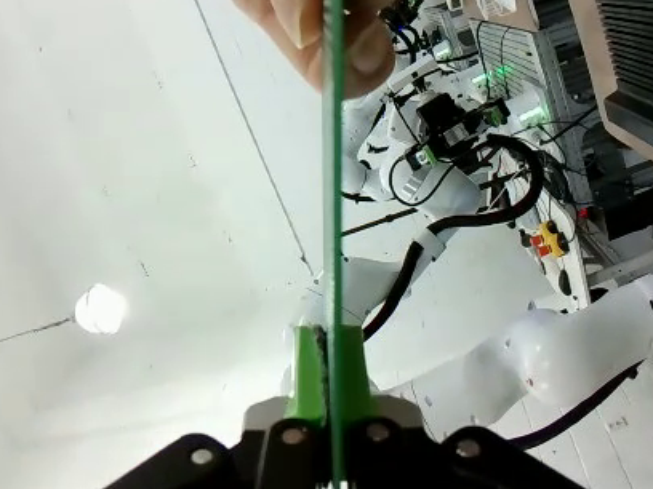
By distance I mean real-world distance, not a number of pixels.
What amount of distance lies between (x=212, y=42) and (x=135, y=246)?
214.7 centimetres

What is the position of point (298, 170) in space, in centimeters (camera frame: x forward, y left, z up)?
(516.5, 25.2, 67.2)

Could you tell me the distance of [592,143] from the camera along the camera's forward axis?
6.141 ft

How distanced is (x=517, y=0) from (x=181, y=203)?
4.22m

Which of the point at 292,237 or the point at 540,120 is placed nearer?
the point at 540,120

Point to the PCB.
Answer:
(333, 173)

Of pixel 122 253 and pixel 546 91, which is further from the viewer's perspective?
pixel 122 253

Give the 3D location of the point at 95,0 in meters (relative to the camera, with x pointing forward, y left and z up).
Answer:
(4.266, 1.952, 2.033)

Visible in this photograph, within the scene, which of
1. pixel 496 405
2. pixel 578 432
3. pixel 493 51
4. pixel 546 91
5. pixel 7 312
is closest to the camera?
pixel 496 405

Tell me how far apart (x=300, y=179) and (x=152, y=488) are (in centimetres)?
516.5

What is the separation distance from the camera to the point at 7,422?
4549 millimetres

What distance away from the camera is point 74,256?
540.5 centimetres

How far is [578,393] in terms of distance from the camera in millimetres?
694

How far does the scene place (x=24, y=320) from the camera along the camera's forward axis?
5.14 meters

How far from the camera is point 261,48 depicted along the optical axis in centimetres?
459.1

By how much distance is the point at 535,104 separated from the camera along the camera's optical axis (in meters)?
1.71

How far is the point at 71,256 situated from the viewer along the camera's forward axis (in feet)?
17.73

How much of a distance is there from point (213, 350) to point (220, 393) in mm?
691
